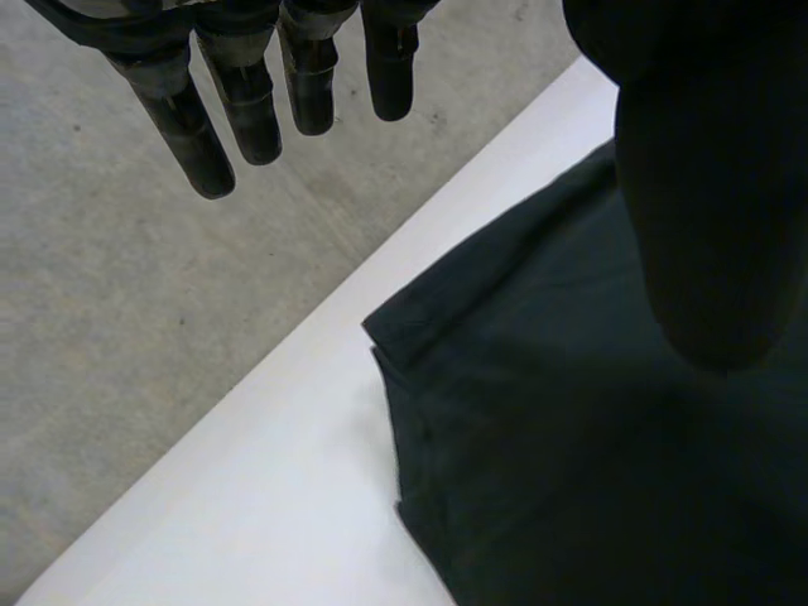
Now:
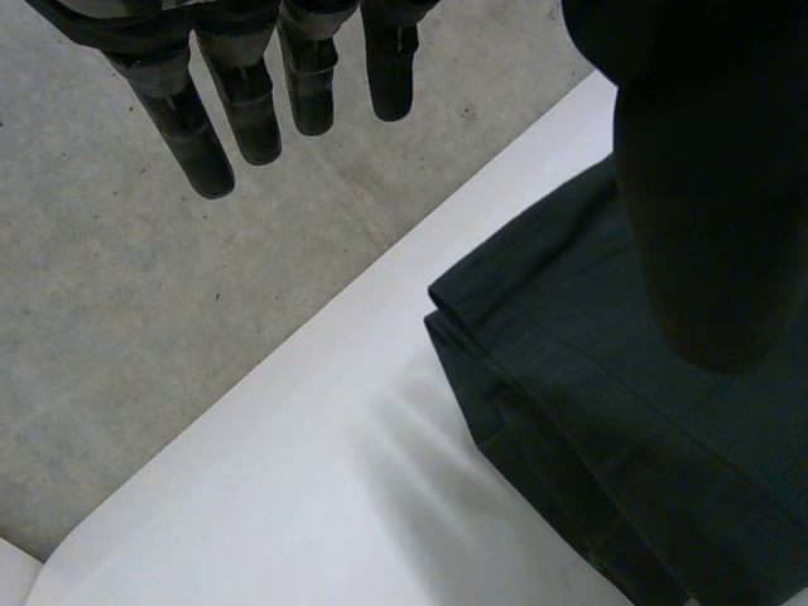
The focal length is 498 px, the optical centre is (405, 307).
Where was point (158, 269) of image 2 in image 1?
[116, 297]
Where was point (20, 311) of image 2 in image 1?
out of view
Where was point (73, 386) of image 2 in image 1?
[27, 428]
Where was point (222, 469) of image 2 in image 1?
[187, 511]
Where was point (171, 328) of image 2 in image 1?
[133, 359]
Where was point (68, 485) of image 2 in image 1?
[26, 535]
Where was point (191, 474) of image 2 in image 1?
[155, 517]
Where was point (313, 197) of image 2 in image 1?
[279, 213]
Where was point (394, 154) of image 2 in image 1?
[362, 164]
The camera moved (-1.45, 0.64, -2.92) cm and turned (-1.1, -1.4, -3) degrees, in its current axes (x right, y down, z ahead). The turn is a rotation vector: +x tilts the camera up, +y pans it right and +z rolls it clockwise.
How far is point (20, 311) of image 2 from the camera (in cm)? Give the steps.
In image 1: out of view, so can't triangulate
Depth: about 54.1 cm
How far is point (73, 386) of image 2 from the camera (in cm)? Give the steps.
In image 1: (27, 428)
Lens distortion: small
Without the rotation = (27, 428) rotated by (1.1, 1.4, 3) degrees = (42, 397)
Disparity in x = 42 - 73 = -31 px
Pixels from centre = 42 - 405 = -363 px
Depth = (focal length * move right - pixels from centre * move ahead) / disparity = (498 * (-1.45) - (-363) * (-2.92)) / (-31) = (-722.1 - 1059.96) / (-31) = -1782.06 / (-31) = 57.5 cm
